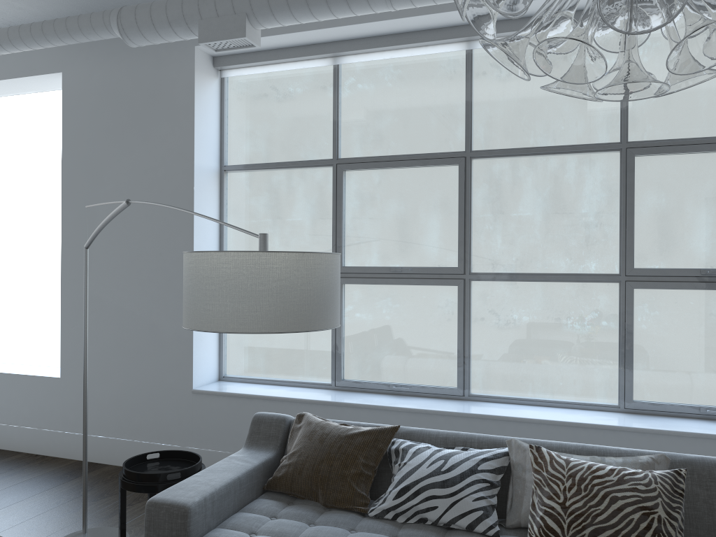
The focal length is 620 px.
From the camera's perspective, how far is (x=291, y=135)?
17.2 meters

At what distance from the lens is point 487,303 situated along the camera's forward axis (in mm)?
18863

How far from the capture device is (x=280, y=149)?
1707cm

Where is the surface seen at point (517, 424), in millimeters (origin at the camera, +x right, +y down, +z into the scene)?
(897, 882, 3498)

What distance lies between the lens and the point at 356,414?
383 cm

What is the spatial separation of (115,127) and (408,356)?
1495 centimetres

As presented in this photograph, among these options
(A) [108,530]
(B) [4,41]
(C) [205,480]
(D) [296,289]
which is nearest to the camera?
(D) [296,289]

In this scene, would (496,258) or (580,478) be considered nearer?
(580,478)

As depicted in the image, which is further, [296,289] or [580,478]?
[580,478]

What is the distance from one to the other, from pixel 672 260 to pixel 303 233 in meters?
12.5

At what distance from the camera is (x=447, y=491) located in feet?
8.12

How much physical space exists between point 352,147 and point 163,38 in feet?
48.9

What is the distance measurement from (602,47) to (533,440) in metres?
2.00

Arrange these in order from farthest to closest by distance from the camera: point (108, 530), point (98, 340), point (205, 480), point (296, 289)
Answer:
point (98, 340)
point (108, 530)
point (205, 480)
point (296, 289)

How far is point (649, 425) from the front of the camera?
3318 millimetres

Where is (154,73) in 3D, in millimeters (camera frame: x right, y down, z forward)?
(-1422, -1363, 4340)

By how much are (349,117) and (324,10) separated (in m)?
15.6

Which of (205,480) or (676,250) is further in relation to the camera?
(676,250)

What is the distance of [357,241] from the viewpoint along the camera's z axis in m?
17.7

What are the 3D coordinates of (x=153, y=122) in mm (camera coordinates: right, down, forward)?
(-1433, -1022, 4345)

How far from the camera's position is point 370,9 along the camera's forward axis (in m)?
3.14

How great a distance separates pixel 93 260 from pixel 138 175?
721 mm

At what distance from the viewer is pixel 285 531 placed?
2407 mm
